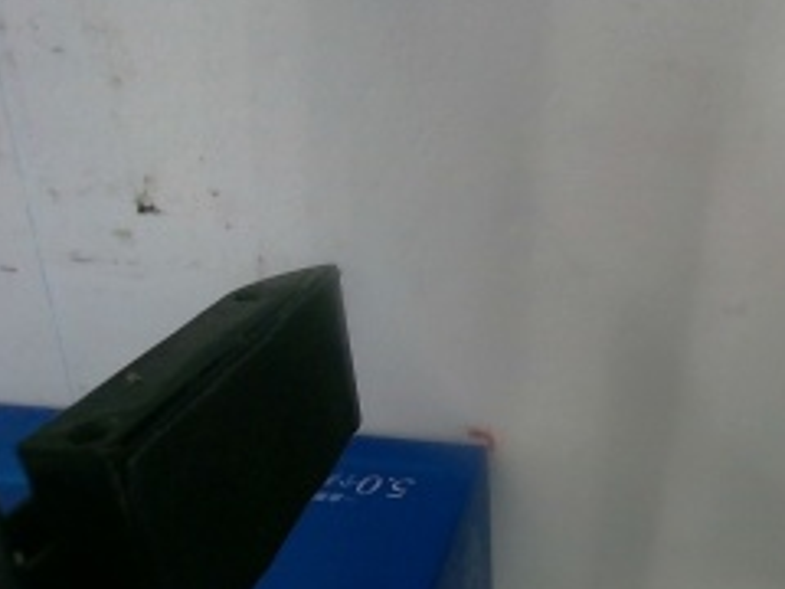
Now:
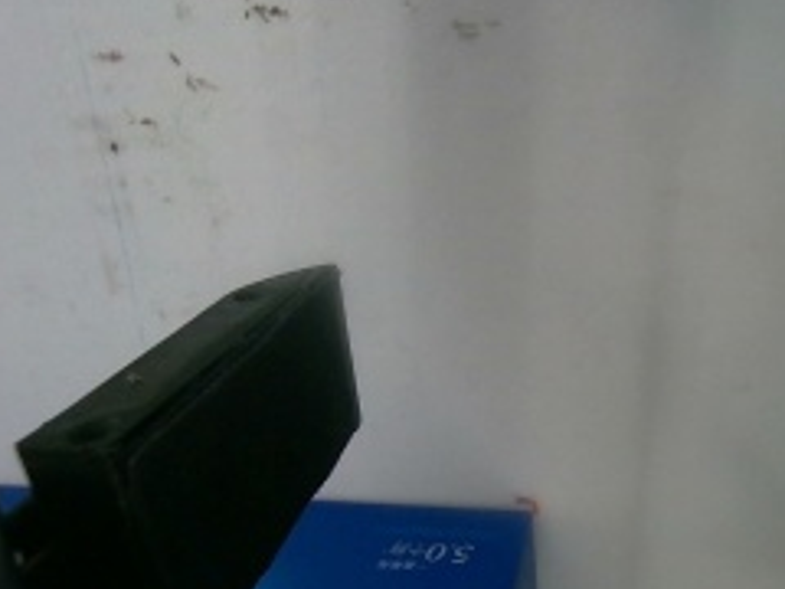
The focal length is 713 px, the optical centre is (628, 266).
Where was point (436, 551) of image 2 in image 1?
[370, 483]
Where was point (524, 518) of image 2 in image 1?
[478, 453]
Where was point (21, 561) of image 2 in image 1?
on the gripper
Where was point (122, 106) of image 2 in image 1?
out of view
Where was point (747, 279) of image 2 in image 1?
[750, 181]
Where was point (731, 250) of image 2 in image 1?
[733, 144]
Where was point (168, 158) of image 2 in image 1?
out of view
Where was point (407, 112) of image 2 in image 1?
out of view
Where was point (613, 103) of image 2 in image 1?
out of view
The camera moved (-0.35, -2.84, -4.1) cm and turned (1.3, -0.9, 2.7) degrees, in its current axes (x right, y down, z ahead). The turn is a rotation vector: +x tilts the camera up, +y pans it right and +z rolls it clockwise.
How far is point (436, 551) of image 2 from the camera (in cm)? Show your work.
Match in image 1: (370, 483)
Lens distortion: small
Corrected for the turn = (370, 483) rotated by (-1.3, 0.9, -2.7) degrees = (392, 511)
Disparity in x = 392 - 436 = -44 px
Pixels from centre = 392 - 628 = -236 px
Depth = (focal length * move right - pixels from centre * move ahead) / disparity = (713 * (-0.35) - (-236) * (-4.1)) / (-44) = (-249.55 - 967.6) / (-44) = -1217.15 / (-44) = 27.7 cm
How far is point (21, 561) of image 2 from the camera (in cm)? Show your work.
Match in image 1: it moves with the camera, so can't triangulate
Estimated depth ~ 5.5 cm
